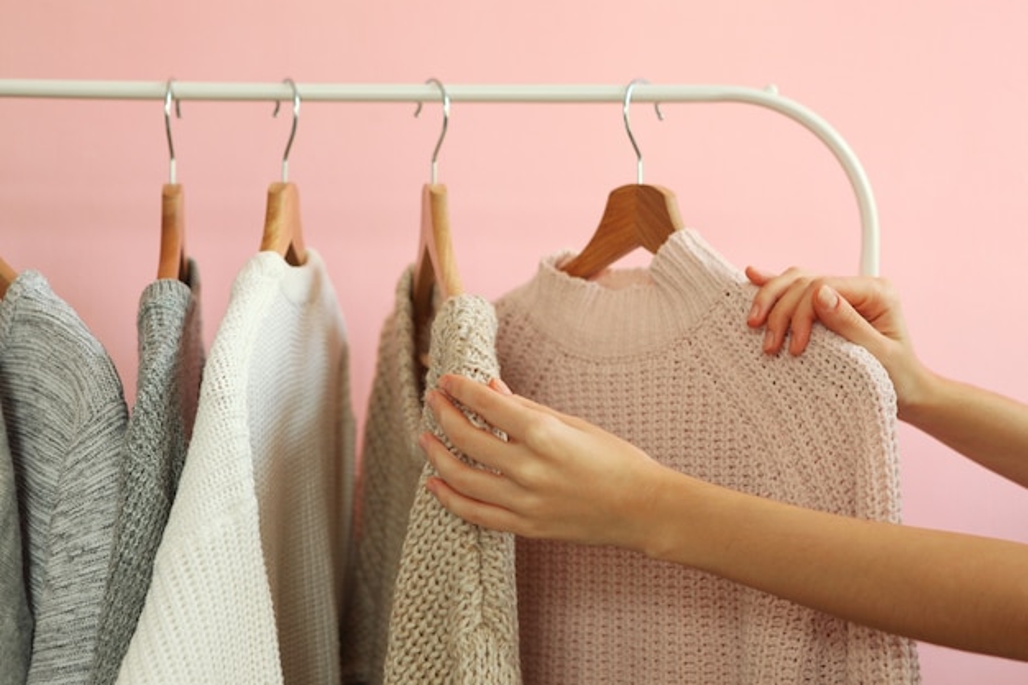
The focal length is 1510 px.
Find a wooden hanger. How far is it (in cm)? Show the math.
Location: (434, 247)
Edges: (427, 365), (440, 82)
Apparent span = sqrt((440 - 427)^2 + (365 - 82)^2) = 283 px
Real span: about 19.2 cm
Depth = focal length * real span / apparent span = 1510 * 19.2 / 283 = 102.4 cm
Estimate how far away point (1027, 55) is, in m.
1.317
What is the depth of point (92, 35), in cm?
125.9
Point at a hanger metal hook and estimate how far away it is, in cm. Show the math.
Location: (444, 128)
Edges: (434, 183), (439, 81)
Apparent span = sqrt((439 - 434)^2 + (183 - 81)^2) = 102 px
Real span: about 7.1 cm
Depth = focal length * real span / apparent span = 1510 * 7.1 / 102 = 105.1 cm
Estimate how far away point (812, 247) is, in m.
1.330
